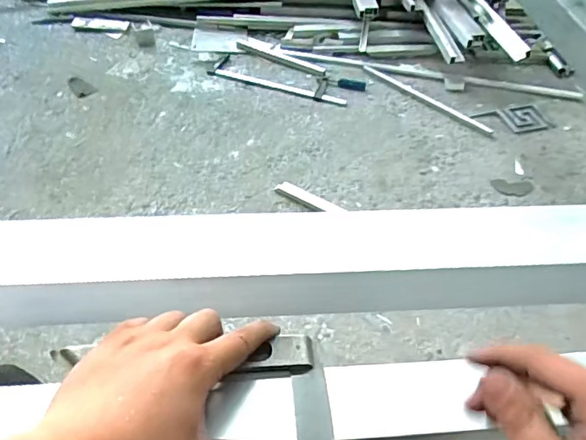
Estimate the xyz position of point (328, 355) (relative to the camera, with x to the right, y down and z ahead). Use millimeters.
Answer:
(71, 268, 1001)

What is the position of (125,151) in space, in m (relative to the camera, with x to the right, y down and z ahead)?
(-0.477, -0.195, 1.418)

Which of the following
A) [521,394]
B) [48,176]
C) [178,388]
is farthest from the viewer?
[48,176]

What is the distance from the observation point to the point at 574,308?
1167 millimetres

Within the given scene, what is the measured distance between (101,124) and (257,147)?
0.486 metres

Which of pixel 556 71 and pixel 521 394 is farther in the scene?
pixel 556 71

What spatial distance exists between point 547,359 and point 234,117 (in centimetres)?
140.1

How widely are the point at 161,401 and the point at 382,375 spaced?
0.481 ft

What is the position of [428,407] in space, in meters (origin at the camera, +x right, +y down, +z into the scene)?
(0.085, 0.117, 0.318)

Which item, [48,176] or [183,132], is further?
[183,132]

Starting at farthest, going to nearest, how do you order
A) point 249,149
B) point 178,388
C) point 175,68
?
1. point 175,68
2. point 249,149
3. point 178,388

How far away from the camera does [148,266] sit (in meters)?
1.165

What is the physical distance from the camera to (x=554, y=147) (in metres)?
1.580

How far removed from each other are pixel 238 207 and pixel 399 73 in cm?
97.1

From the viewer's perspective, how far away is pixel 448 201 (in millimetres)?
1358

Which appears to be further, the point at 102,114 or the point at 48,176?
the point at 102,114

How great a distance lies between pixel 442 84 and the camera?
6.021 ft

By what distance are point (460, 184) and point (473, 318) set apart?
17.73 inches

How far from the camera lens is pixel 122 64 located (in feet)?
5.815

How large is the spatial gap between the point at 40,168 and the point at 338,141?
0.842m

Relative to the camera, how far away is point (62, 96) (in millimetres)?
1604

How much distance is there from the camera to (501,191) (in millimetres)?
1414

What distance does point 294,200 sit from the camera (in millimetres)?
1308
